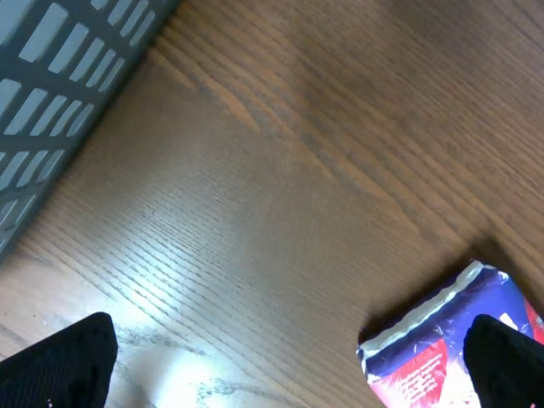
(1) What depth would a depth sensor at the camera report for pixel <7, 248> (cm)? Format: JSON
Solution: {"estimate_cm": 28.3}
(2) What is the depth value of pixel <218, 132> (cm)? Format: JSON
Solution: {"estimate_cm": 29.8}
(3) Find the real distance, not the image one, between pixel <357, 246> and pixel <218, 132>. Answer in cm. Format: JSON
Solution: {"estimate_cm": 15.0}
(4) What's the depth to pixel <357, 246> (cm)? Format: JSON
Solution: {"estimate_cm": 31.1}
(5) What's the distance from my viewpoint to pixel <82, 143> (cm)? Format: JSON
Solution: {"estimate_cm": 29.5}
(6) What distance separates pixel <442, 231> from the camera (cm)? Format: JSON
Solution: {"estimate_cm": 31.3}
